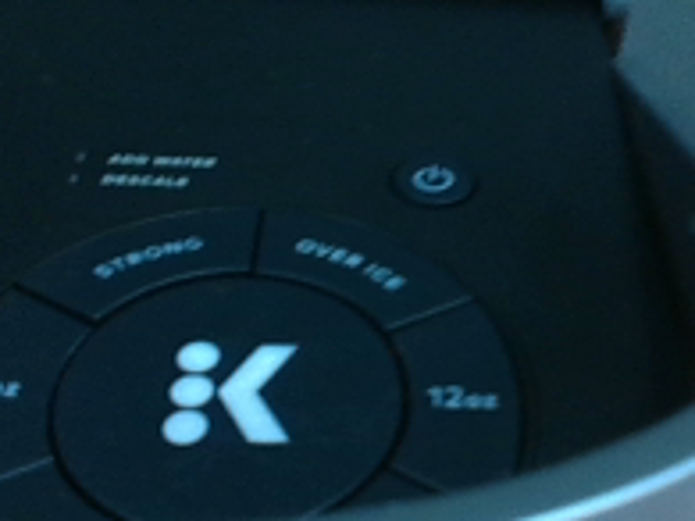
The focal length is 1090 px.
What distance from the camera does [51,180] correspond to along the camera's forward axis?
0.523 ft

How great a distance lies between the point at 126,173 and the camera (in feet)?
0.526

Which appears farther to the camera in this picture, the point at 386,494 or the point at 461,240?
the point at 461,240

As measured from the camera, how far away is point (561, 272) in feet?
0.486

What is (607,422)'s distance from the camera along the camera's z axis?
133mm

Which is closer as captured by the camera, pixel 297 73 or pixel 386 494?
pixel 386 494

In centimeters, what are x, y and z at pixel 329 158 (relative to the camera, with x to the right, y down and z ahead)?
(-0.3, -1.5, 16.3)

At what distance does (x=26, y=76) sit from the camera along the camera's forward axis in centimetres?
17.5

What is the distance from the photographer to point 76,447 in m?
0.130

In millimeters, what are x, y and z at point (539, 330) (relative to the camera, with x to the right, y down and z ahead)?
(25, 9, 142)

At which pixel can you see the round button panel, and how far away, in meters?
[215, 390], 0.136 meters

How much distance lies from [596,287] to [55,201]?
0.076 m

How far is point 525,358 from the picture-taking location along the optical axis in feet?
0.455

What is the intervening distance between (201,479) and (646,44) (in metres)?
0.440

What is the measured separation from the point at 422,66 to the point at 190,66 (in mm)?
37

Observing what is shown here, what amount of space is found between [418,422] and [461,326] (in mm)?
16

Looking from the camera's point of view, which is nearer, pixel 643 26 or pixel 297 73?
pixel 297 73

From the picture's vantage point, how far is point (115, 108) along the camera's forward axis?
17.0cm
